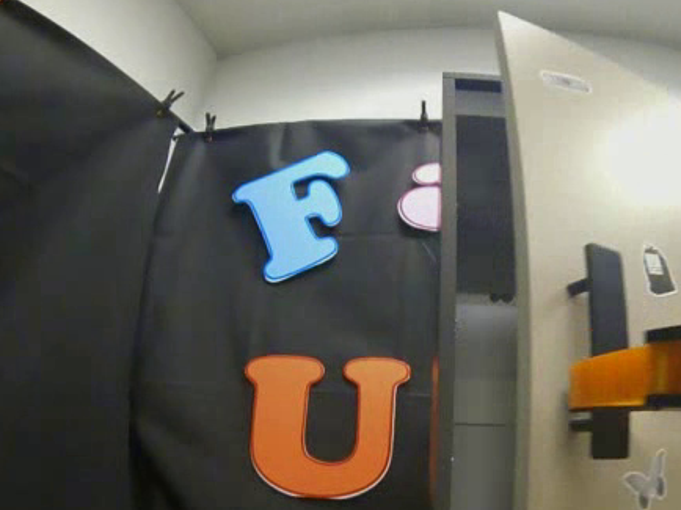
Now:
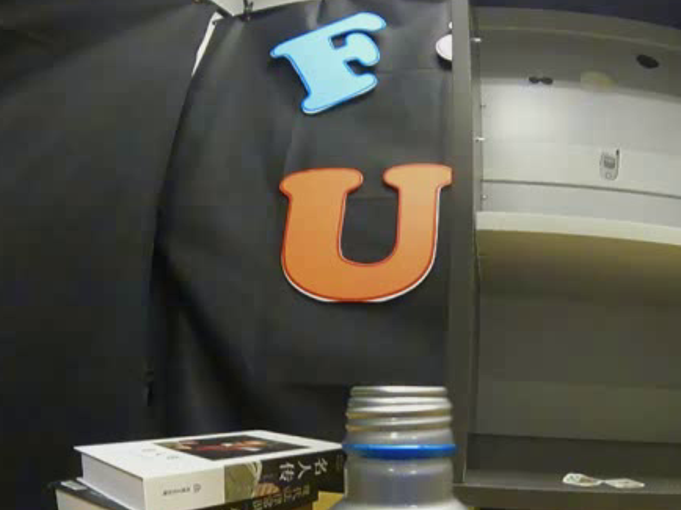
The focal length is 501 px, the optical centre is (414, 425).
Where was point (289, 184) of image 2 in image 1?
[254, 369]
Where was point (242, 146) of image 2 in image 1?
[206, 316]
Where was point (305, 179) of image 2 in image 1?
[269, 366]
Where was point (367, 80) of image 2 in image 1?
[329, 246]
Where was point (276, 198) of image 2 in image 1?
[243, 384]
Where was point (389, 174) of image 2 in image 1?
[349, 368]
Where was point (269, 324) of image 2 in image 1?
out of view
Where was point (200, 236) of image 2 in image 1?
[171, 417]
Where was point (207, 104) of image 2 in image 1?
[170, 256]
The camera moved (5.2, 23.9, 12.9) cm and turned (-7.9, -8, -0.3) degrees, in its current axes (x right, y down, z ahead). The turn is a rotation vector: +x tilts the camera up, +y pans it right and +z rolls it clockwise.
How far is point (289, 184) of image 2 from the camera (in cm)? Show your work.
Match in image 1: (254, 369)
Lens distortion: too large to triangulate
Depth ≈ 77.6 cm
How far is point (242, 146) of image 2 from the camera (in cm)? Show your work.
Match in image 1: (206, 316)
Lens distortion: too large to triangulate
Depth ≈ 79.0 cm
